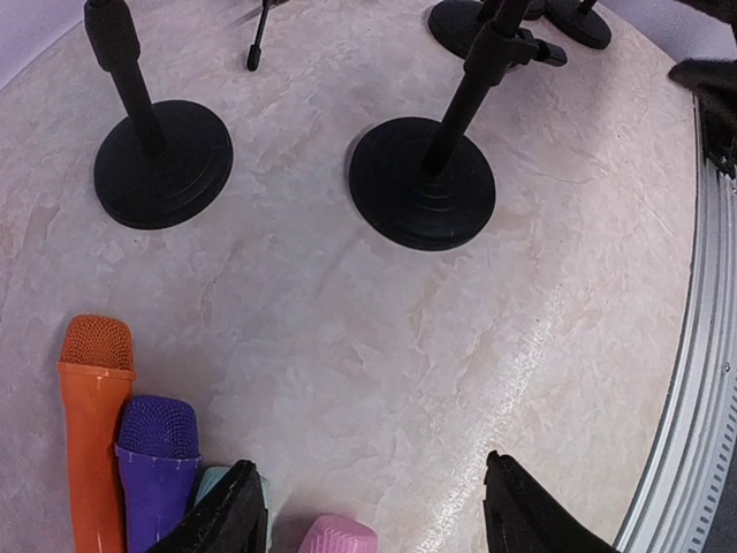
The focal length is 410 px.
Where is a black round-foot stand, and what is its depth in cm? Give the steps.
Position in the image: (423, 210)
Opposite edges: (354, 151), (488, 218)
Apparent size = sqrt((488 - 354)^2 + (218 - 151)^2) = 150 px
True size: about 11.0 cm
Depth = focal length * true size / apparent size = 410 * 11.0 / 150 = 30.1 cm
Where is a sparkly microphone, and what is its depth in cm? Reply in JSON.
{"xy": [157, 449], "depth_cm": 17.1}
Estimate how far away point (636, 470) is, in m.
0.255
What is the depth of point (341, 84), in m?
0.325
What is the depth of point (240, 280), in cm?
25.5
